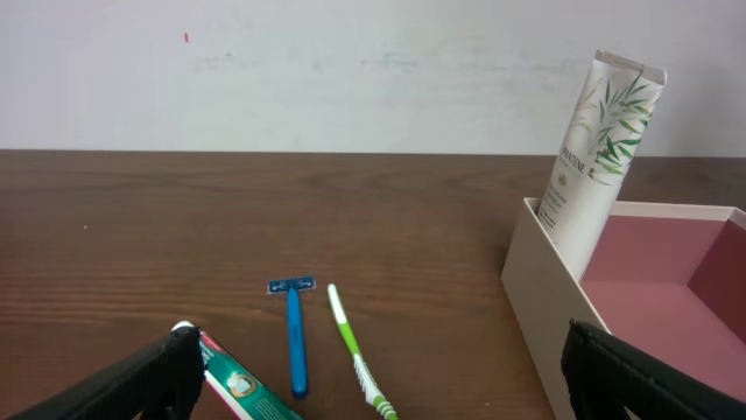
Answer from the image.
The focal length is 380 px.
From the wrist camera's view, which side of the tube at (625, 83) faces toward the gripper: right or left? left
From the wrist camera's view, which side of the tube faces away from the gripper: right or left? right
